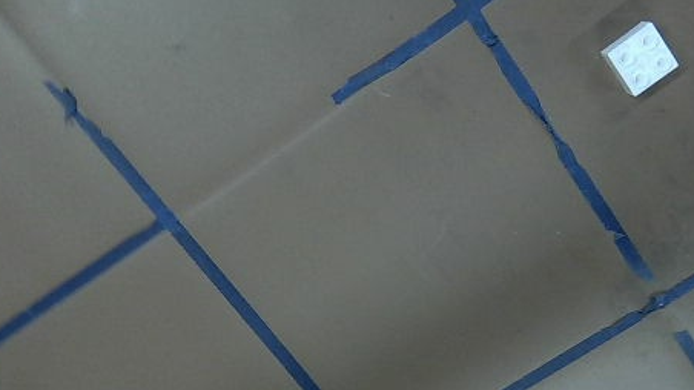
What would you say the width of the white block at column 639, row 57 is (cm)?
3.3cm
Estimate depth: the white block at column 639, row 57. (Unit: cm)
43.1cm
